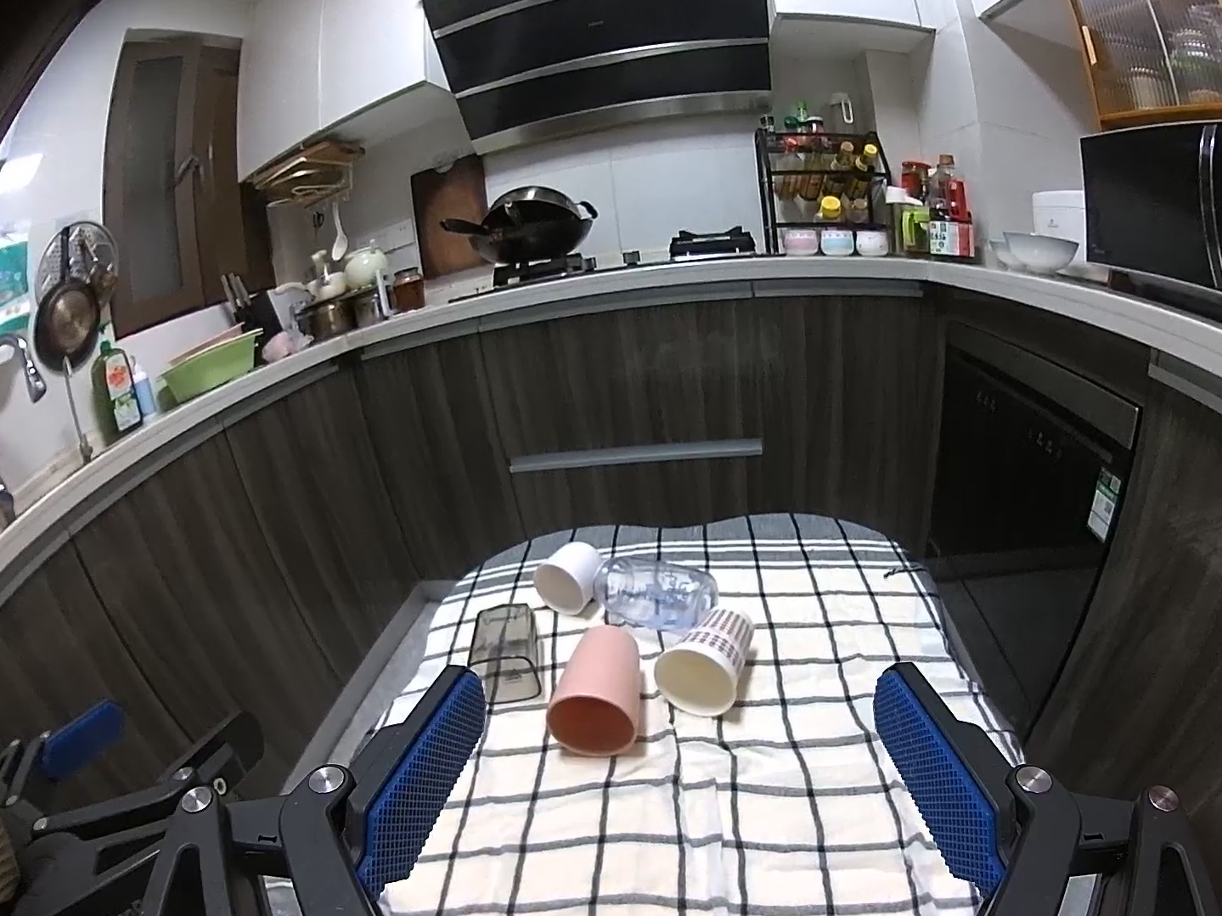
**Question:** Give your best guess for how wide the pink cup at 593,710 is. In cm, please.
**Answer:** approximately 6.7cm

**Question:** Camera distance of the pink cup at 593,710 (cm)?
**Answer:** approximately 41.1cm

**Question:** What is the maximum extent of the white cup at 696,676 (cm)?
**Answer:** approximately 9.8cm

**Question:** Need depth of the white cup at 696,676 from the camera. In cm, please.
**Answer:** approximately 42.9cm

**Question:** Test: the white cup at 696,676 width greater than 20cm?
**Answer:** no

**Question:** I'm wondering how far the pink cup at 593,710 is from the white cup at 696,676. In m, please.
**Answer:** approximately 0.092m

